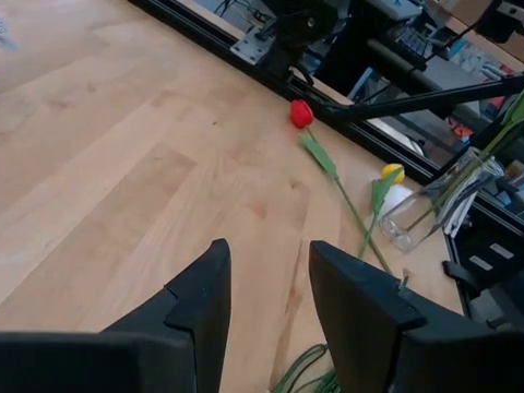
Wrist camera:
If the gripper sweeps from the far left of the camera view to the far right, does it pass the vase after or before passing its current position? after
Of the two sideways gaps around the vase, is the gap to the left border the smaller one? no
